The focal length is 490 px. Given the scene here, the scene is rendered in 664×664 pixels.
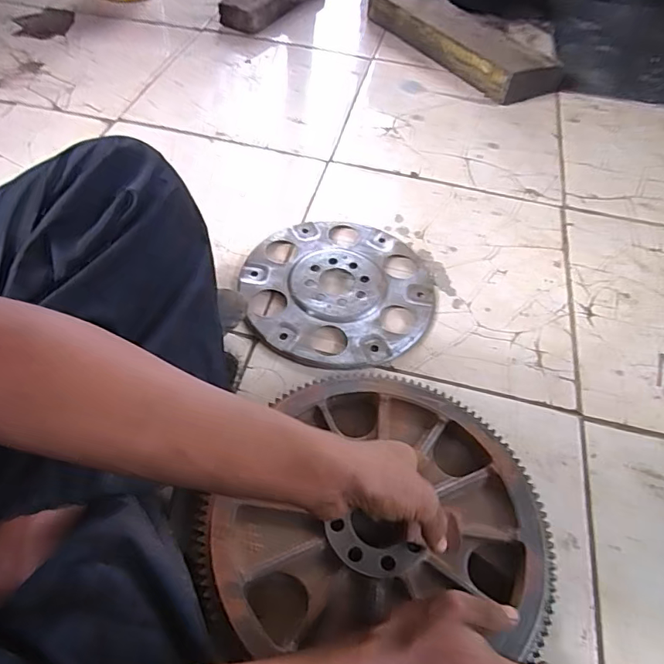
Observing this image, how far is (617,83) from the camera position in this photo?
3.599 feet

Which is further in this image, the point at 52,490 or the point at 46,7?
the point at 46,7

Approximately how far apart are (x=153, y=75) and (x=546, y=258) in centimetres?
86.9

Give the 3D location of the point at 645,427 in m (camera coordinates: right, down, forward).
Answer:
(0.365, 0.112, 0.577)

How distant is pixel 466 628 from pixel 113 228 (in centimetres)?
42.8

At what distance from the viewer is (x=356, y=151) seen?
904mm

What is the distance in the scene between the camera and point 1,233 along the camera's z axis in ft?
1.369

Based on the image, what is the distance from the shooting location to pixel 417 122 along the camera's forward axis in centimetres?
96.9

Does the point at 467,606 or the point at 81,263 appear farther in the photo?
the point at 81,263

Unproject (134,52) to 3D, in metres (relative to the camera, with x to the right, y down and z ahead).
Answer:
(-0.440, -0.624, 1.085)

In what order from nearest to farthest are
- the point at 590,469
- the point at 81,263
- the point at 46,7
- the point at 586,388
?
the point at 81,263 → the point at 590,469 → the point at 586,388 → the point at 46,7

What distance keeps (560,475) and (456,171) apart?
55.5 centimetres

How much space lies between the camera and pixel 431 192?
84.6 centimetres

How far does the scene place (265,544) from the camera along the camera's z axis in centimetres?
44.1

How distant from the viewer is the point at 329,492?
0.327 meters

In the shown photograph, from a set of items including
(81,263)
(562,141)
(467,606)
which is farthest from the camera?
(562,141)

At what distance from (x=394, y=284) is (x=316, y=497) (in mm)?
417

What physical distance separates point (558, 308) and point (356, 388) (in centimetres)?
33.9

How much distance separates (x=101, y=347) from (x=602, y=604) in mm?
492

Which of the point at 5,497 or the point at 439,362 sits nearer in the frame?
the point at 5,497

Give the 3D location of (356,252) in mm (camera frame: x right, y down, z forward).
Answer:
(36, -117, 720)

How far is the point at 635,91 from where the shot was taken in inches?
41.14

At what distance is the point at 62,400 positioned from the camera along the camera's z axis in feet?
0.935
